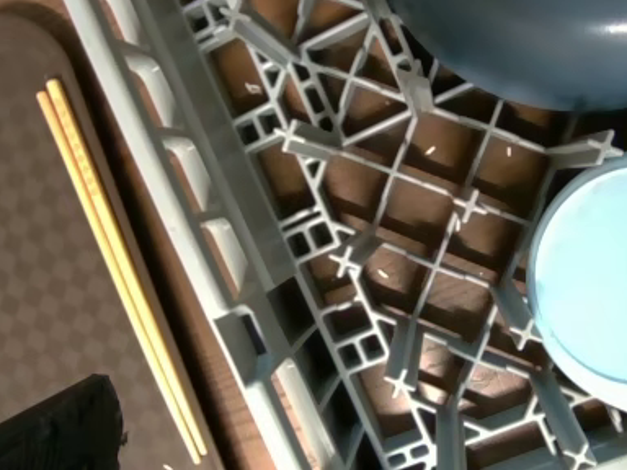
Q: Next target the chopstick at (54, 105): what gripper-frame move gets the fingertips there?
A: left by 18.9 cm, up by 0.7 cm, forward by 23.9 cm
